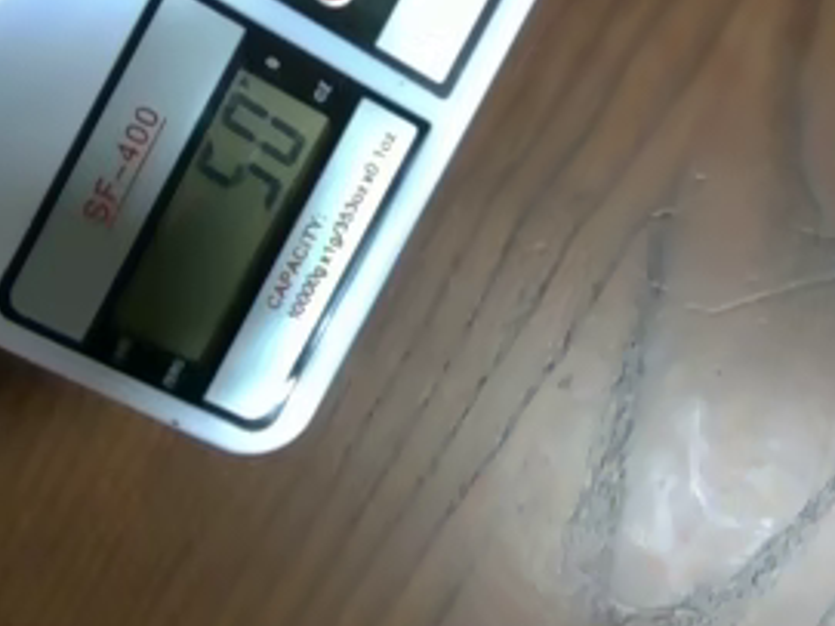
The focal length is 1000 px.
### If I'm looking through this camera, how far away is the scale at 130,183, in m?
0.180 m.

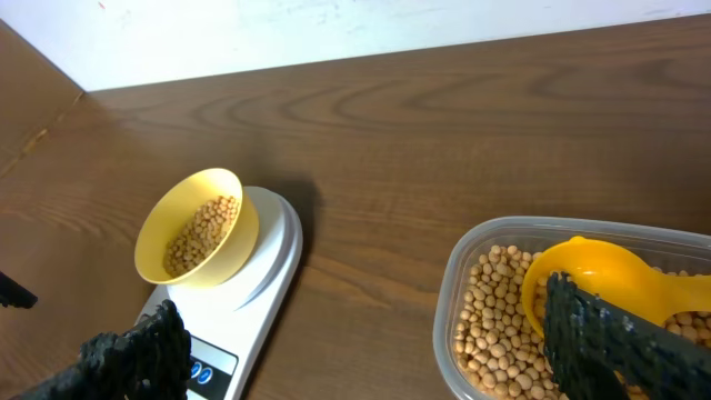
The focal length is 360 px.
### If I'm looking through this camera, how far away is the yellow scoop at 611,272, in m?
0.205 m.

